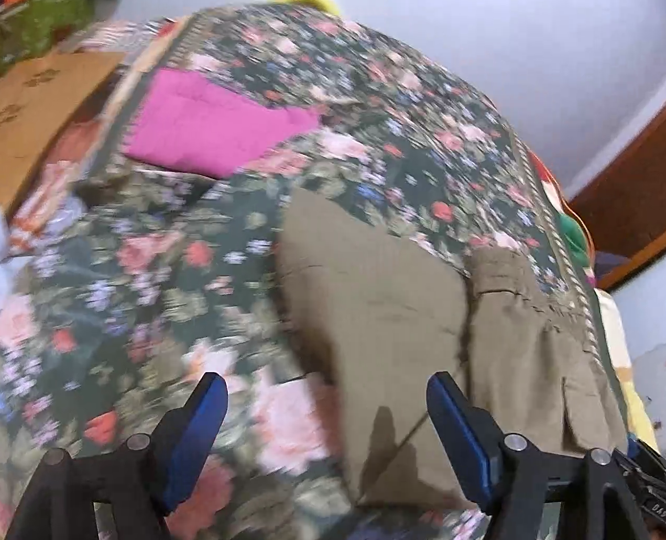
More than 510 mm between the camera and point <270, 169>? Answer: no
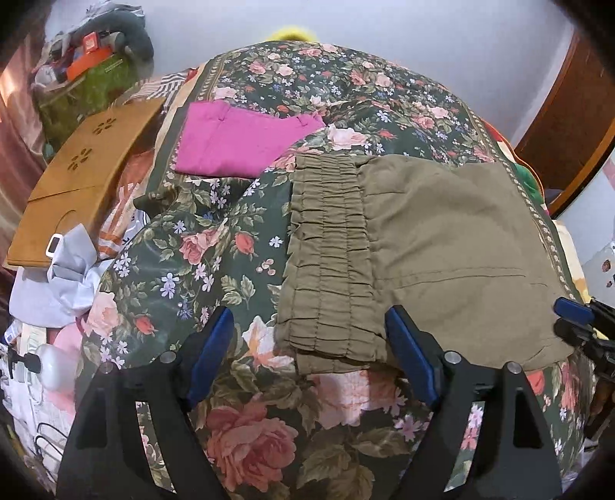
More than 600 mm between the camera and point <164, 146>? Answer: no
